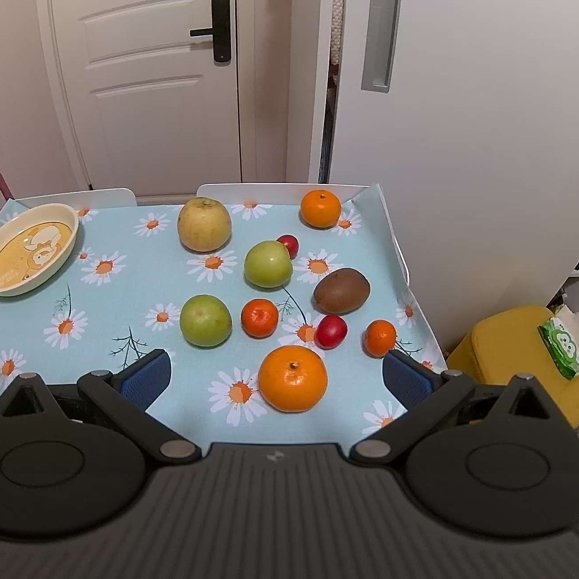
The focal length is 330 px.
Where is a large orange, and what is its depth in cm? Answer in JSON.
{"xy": [292, 374], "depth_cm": 27.0}
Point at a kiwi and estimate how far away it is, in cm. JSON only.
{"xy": [344, 290], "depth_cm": 35.5}
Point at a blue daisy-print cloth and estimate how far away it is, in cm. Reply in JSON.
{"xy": [112, 304], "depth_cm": 37.6}
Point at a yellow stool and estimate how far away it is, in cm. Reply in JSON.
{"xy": [503, 344], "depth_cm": 70.4}
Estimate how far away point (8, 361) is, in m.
0.305
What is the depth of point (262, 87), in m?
1.158
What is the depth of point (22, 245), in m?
0.445
